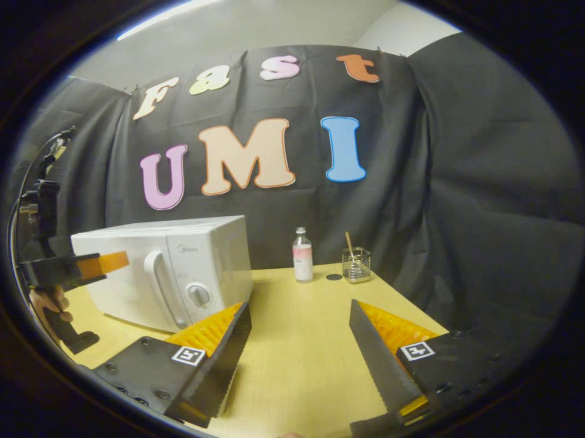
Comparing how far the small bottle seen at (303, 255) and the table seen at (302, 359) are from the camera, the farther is the small bottle.
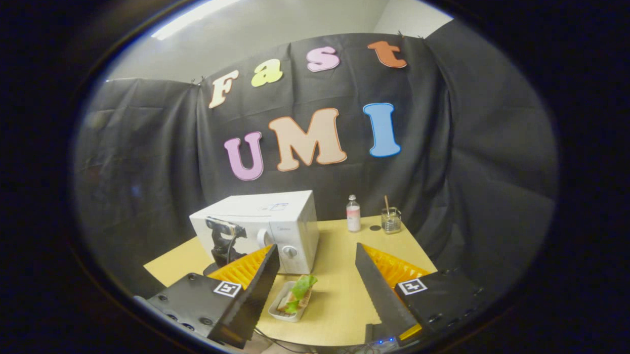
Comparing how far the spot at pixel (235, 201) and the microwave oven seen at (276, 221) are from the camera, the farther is the spot at pixel (235, 201).
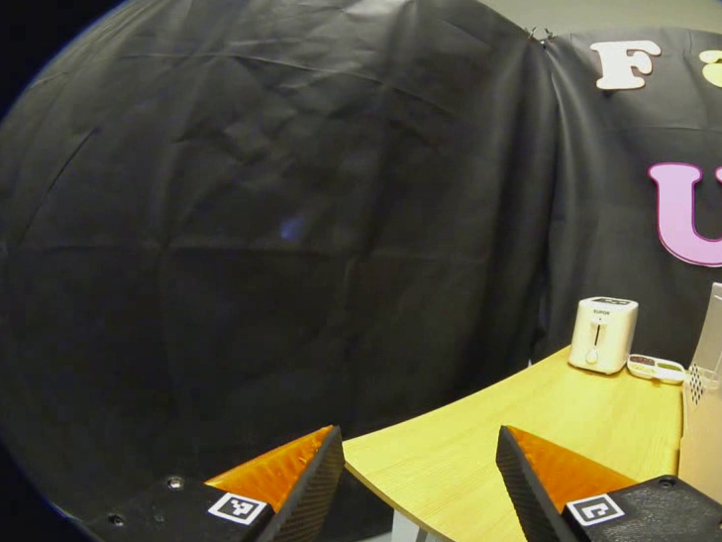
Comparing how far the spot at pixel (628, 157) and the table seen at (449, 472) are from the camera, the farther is the spot at pixel (628, 157).
